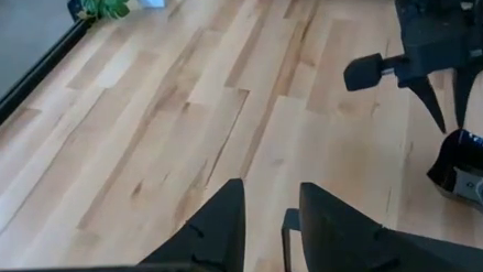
How far should you strafe to line up with the glossy black wavy-edged plate seen at (480, 173)?
Answer: 25.7 cm right.
How far must I push the gripper forward so the fingertips line up with the glossy black wavy-edged plate seen at (480, 173)?
Answer: 26.4 cm.
